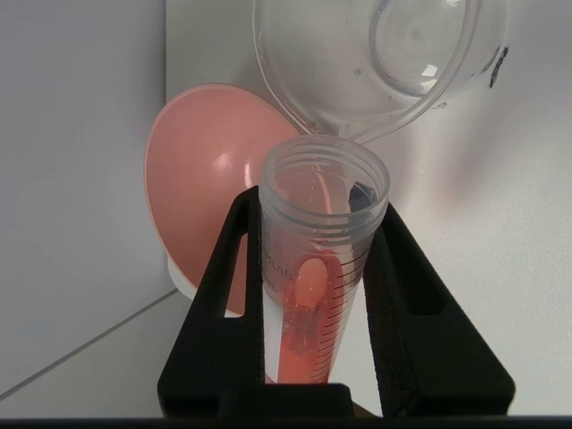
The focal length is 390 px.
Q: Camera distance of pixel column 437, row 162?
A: 9.2 in
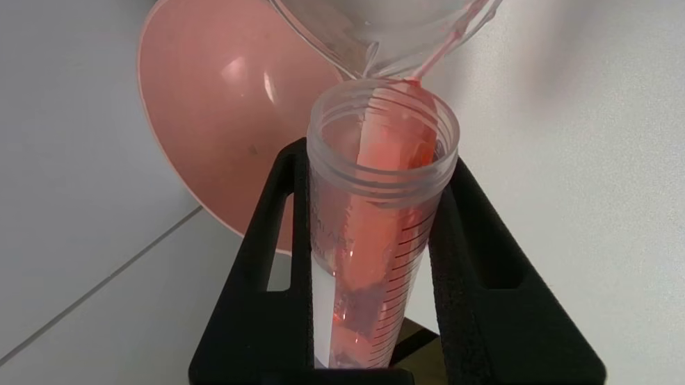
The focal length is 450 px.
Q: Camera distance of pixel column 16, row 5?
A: 9.1 in
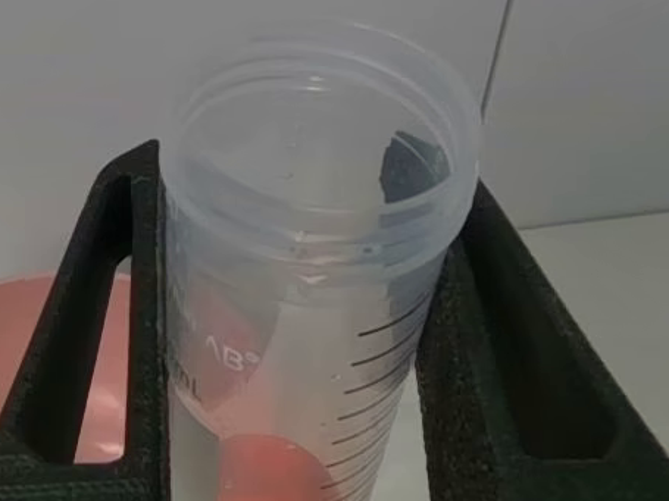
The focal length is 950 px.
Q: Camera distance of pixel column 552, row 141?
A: 19.6 in
